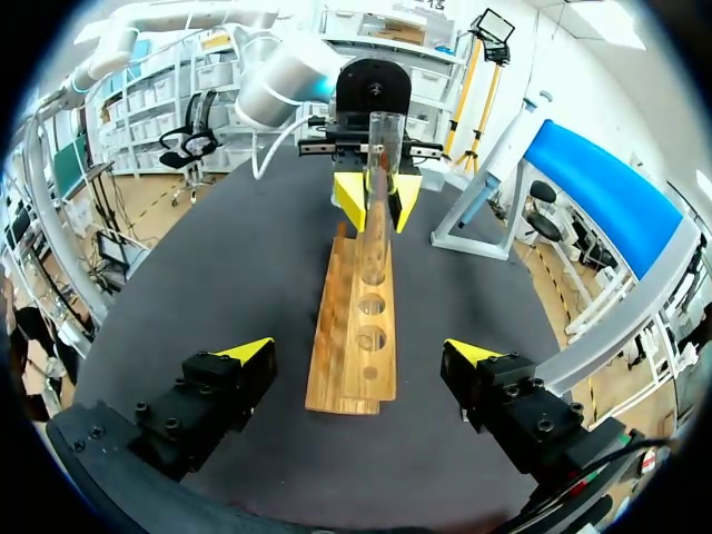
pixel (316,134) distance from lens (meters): 1.70
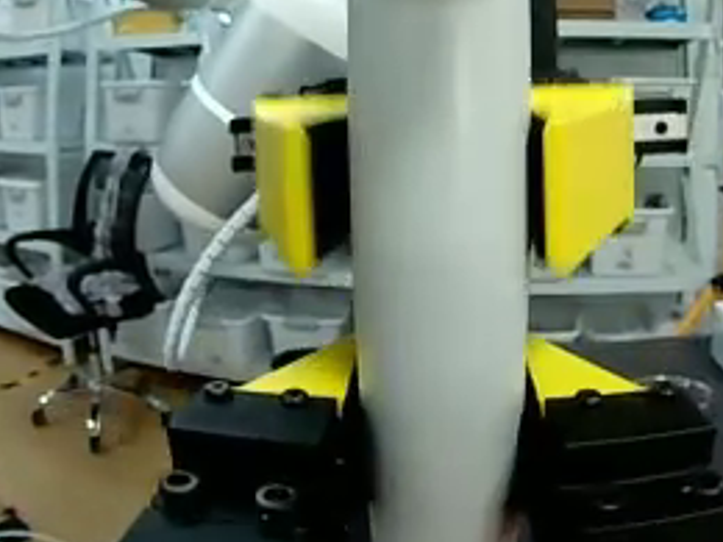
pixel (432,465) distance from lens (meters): 0.09
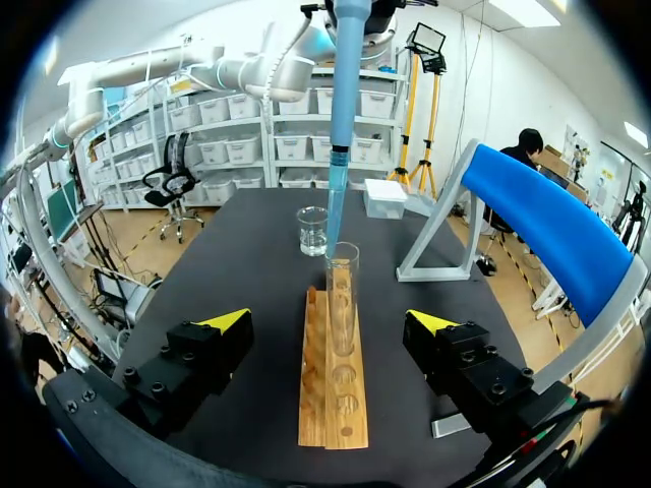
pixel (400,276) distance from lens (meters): 0.38
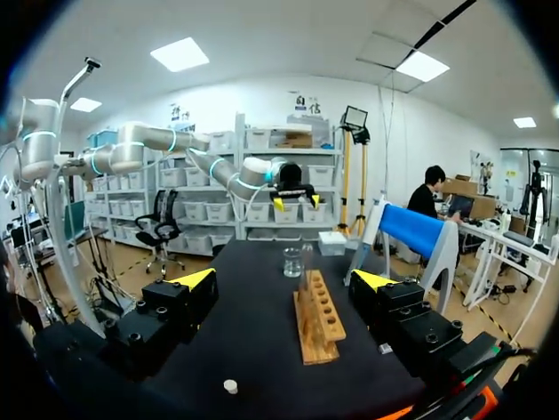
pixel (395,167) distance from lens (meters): 2.41
